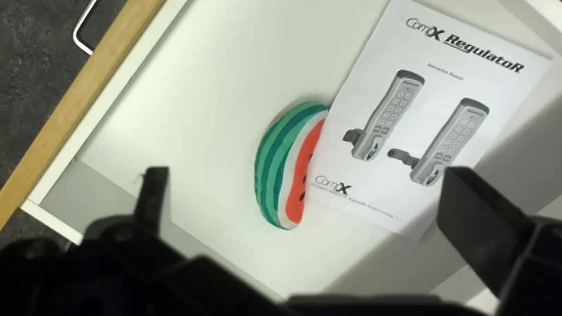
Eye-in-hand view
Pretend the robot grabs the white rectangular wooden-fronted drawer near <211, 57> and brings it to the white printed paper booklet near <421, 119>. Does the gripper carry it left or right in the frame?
right
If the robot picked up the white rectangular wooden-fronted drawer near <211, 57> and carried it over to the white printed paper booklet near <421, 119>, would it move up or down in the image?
down
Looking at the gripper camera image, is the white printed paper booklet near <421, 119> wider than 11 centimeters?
yes
